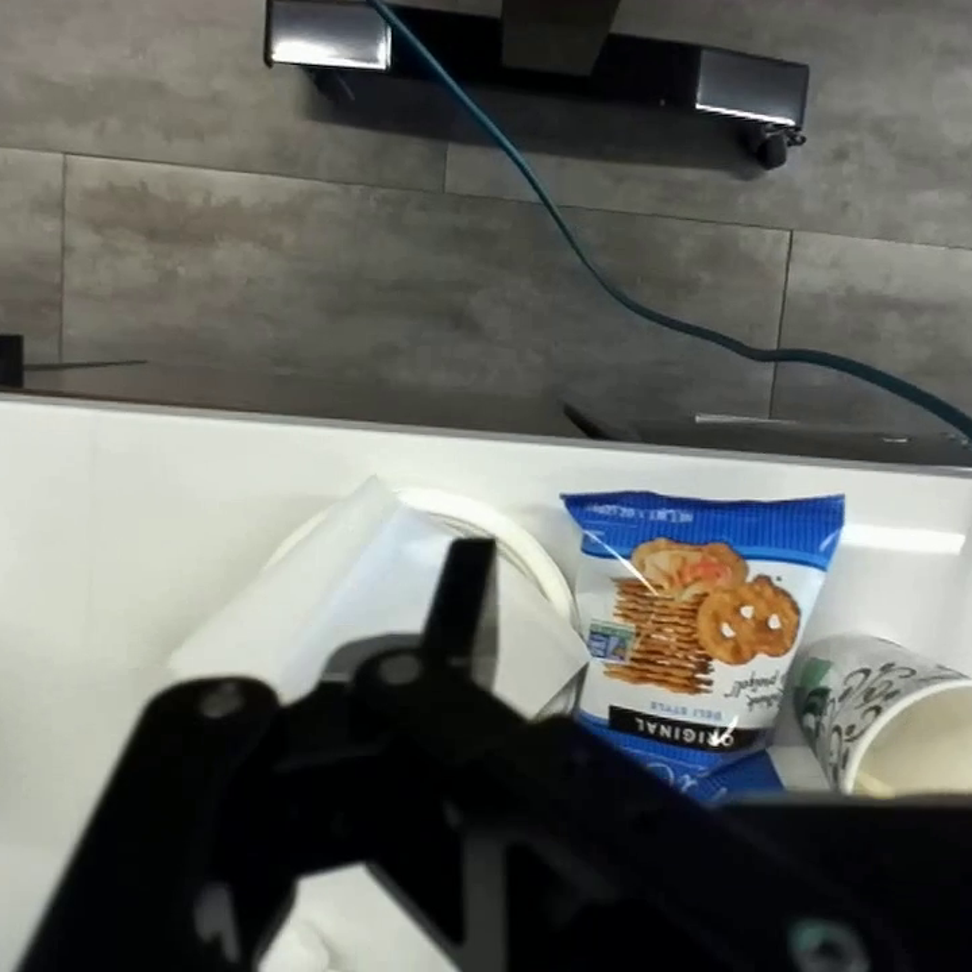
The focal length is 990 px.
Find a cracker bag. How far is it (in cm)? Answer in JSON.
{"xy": [699, 569], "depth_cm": 41.8}
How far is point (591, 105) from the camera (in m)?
1.233
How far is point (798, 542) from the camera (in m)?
0.421
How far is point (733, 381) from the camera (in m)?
1.321
